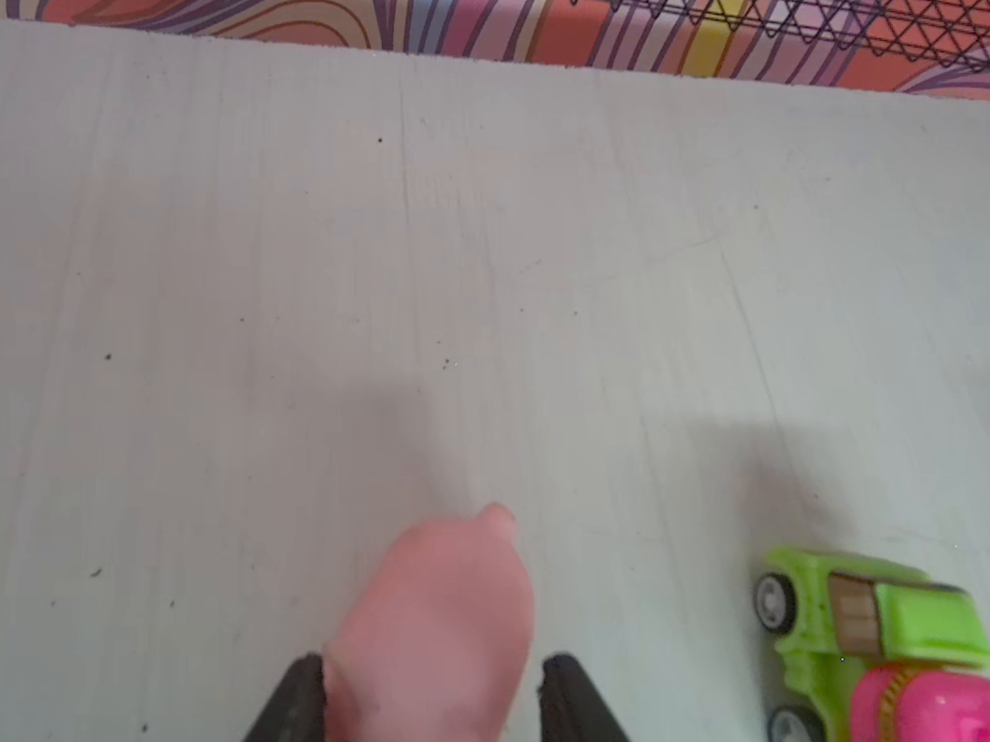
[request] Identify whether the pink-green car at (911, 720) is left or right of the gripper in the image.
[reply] The pink-green car at (911, 720)? right.
